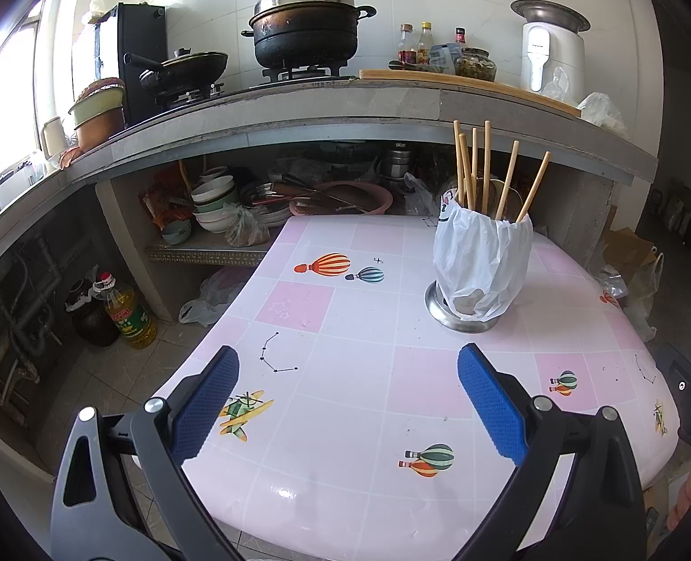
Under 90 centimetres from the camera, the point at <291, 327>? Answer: Yep
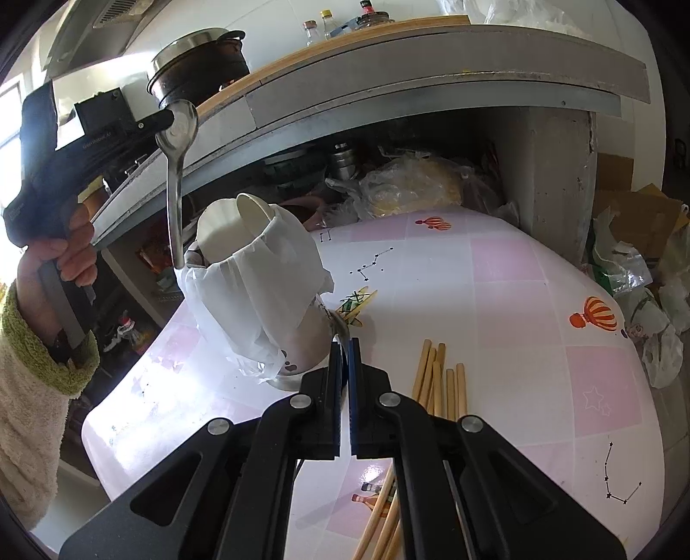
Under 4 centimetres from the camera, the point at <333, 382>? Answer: Nope
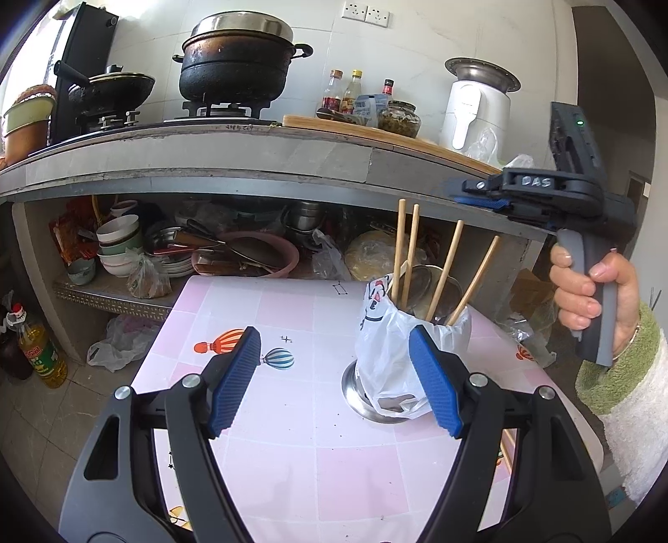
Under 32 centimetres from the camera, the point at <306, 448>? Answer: Yep
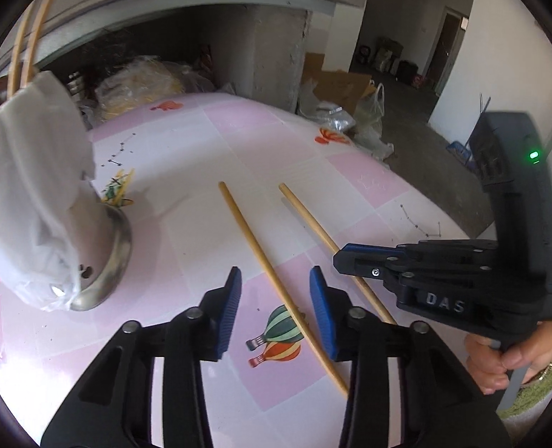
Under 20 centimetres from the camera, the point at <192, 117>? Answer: Nope
